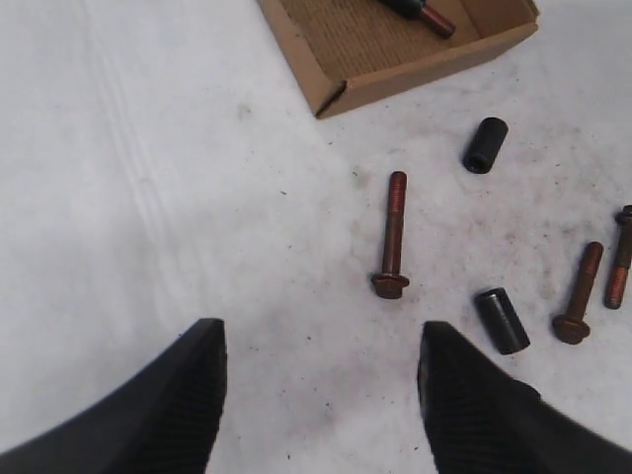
The distance from the camera to the point at [550, 391] is 285 millimeters.
Of the point at [247, 118] and the point at [604, 35], the lower depth value goes to the point at [247, 118].
The range from the camera to the point at [397, 164] is 292 millimeters.
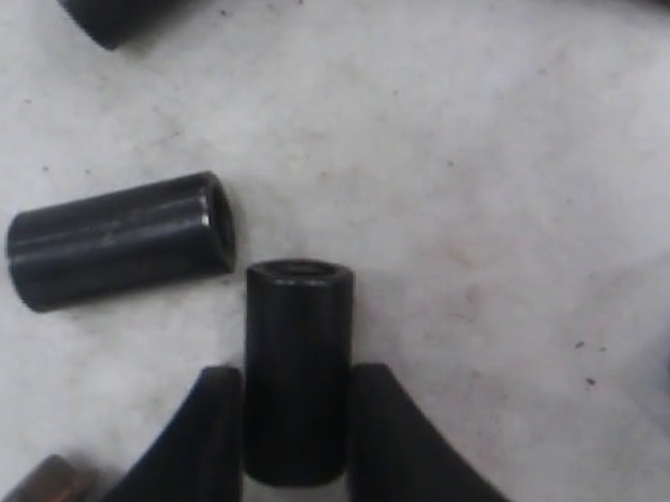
The distance from the camera to the point at [72, 24] is 124 millimeters.
The range from the camera to the point at [305, 135] is 124 millimeters.
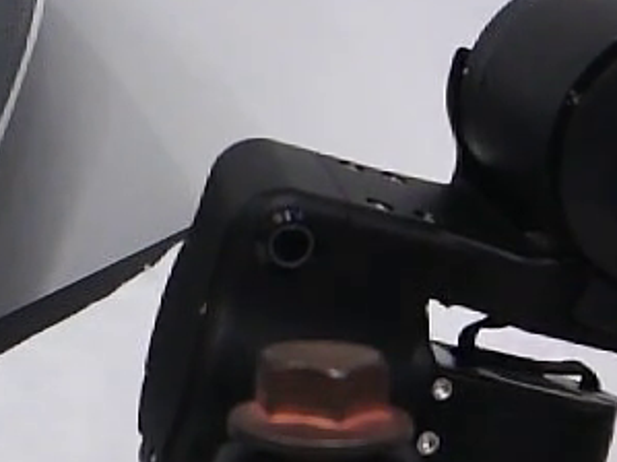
The distance from the camera to the point at [304, 458] is 99 millimeters.
The range from the camera to the point at [182, 442] is 210 millimeters.
